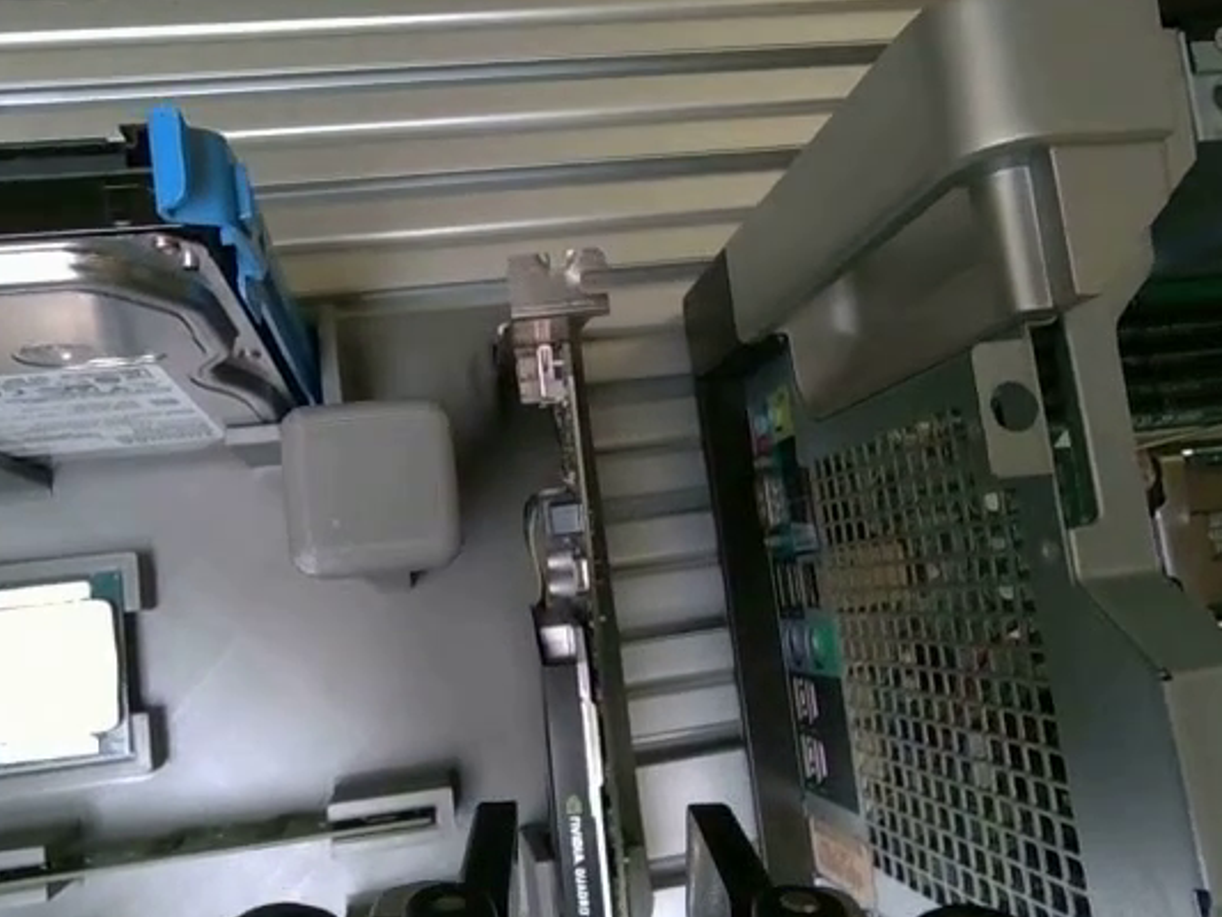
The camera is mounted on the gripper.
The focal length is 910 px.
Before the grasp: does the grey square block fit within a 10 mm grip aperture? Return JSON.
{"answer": false}
